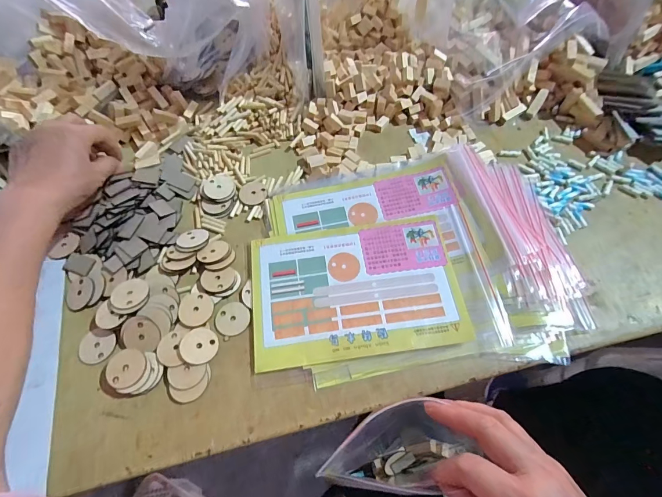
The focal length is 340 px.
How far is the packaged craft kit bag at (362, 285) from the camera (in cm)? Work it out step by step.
Edges: (252, 310), (458, 280)
Real span ≈ 21.6 cm
Apparent span = √((458 − 252)² + (310 − 280)²) = 208 px
Depth = focal length × real span ÷ apparent span = 340 × 21.6 ÷ 208 = 35.3 cm
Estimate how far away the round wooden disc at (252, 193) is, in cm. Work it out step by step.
Edges: (238, 193), (267, 193)
Real span ≈ 3.6 cm
Apparent span = 267 − 238 = 29 px
Depth = focal length × real span ÷ apparent span = 340 × 3.6 ÷ 29 = 42.2 cm
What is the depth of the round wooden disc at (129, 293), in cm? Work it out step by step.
Edges: (110, 295), (148, 295)
Real span ≈ 3.8 cm
Apparent span = 148 − 110 = 38 px
Depth = focal length × real span ÷ apparent span = 340 × 3.8 ÷ 38 = 34.0 cm
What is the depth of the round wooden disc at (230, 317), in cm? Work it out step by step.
Edges: (214, 319), (250, 319)
Real span ≈ 3.7 cm
Apparent span = 250 − 214 = 36 px
Depth = focal length × real span ÷ apparent span = 340 × 3.7 ÷ 36 = 34.9 cm
